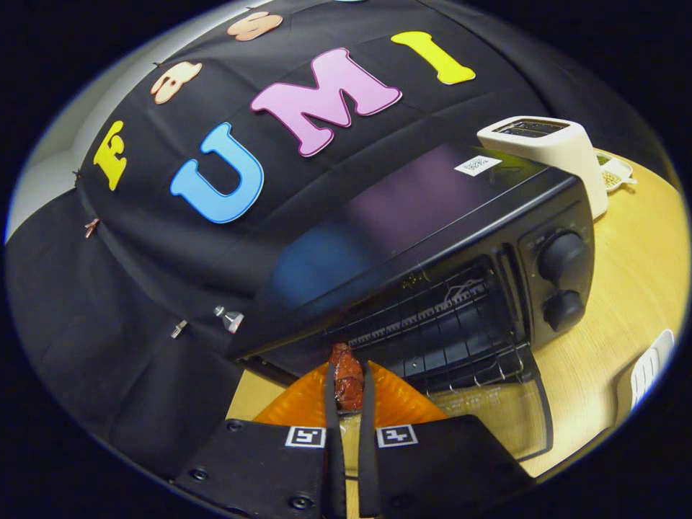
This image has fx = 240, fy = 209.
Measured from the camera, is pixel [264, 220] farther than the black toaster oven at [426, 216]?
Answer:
yes
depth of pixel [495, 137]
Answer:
Somewhere near 249 mm.
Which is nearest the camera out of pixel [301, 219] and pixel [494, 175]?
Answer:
It's pixel [494, 175].
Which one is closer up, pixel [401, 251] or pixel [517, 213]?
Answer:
Pixel [517, 213], by the look of it.
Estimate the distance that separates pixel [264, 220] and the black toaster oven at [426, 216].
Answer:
The distance is about 623 mm.
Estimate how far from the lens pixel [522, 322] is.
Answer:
137 mm, roughly.
